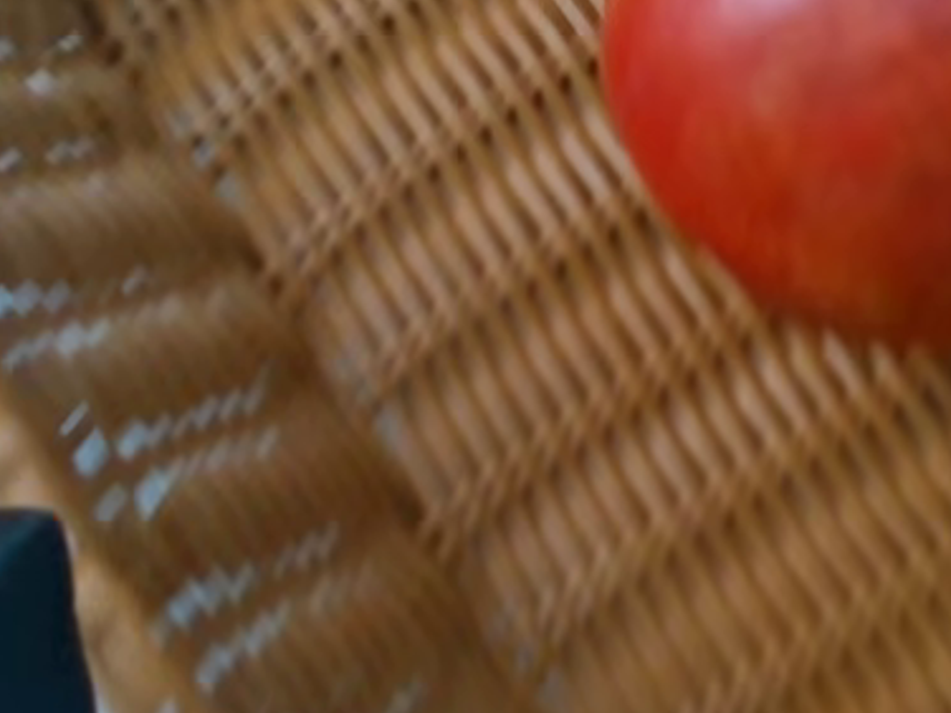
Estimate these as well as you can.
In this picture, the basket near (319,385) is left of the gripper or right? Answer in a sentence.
Compared with the jaws, the basket near (319,385) is off to the left.
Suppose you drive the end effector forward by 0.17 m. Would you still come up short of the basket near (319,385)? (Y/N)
N
